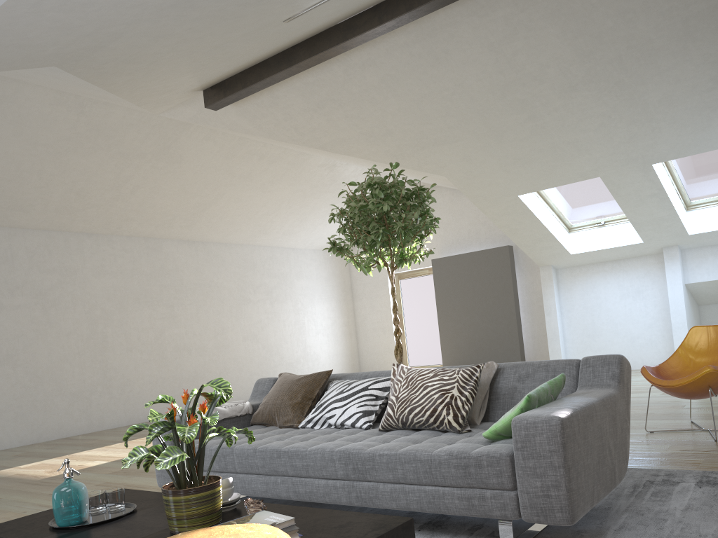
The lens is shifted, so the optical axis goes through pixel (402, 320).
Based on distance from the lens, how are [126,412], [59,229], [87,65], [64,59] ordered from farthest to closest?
[126,412], [59,229], [87,65], [64,59]

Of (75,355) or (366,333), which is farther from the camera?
(366,333)

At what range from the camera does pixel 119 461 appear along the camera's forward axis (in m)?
5.70

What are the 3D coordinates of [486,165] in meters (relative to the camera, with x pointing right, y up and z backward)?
(1.00, 1.83, -7.36)

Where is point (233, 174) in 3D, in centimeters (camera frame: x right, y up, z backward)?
(-241, 209, -887)

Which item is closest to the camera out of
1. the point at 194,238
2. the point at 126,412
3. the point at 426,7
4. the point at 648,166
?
the point at 426,7

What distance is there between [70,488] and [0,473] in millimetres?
4381

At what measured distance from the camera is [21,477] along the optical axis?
542 centimetres

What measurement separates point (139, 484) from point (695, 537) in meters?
3.76

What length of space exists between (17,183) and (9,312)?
1666 mm

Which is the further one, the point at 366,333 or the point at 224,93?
the point at 366,333

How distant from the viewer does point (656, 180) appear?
7.26m

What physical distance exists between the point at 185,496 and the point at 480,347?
9542 millimetres

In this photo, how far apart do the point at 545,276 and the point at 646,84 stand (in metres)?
4.25

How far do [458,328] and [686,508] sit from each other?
29.1 ft

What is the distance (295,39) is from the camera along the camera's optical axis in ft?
18.1

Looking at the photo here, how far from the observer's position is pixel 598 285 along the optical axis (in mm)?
9493

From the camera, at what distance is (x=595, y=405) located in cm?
253

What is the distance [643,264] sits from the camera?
9.10 meters

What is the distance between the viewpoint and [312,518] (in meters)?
2.03

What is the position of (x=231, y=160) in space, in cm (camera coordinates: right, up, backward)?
(-235, 220, -855)

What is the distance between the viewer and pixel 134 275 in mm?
9269

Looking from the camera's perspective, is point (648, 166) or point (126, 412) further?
point (126, 412)
